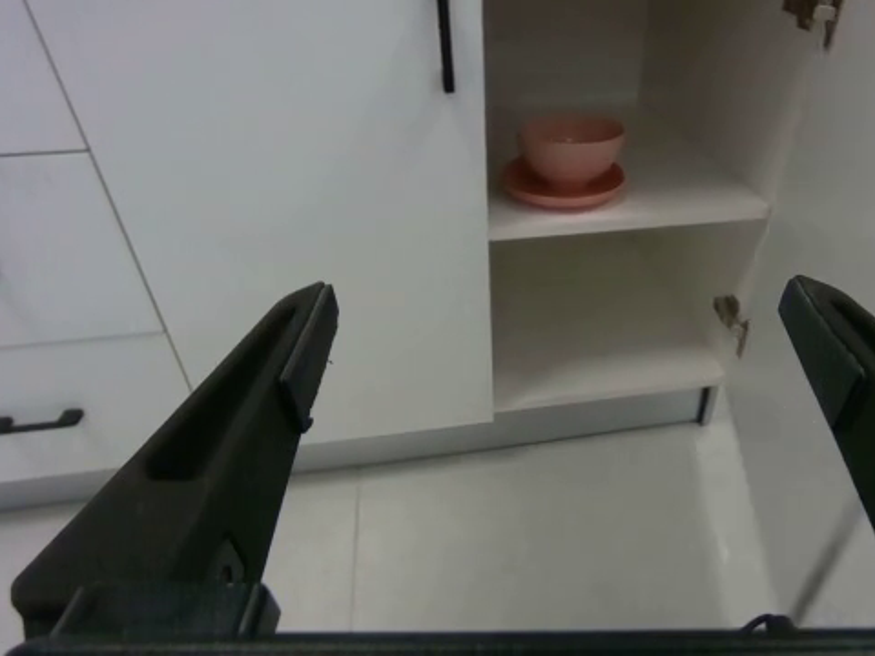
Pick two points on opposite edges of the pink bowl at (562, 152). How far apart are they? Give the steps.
Real size: about 12.8 cm
Opposite edges: (522, 152), (618, 152)
Size in pixels = 618 - 522 = 96 px
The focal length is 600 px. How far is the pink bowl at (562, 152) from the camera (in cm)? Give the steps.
Depth = focal length * real size / size in pixels = 600 * 12.8 / 96 = 80.0 cm
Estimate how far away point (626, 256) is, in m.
1.173
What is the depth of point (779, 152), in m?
0.758
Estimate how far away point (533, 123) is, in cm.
86.8
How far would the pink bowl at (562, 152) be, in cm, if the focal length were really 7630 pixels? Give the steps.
Depth = focal length * real size / size in pixels = 7630 * 12.8 / 96 = 1017.3 cm
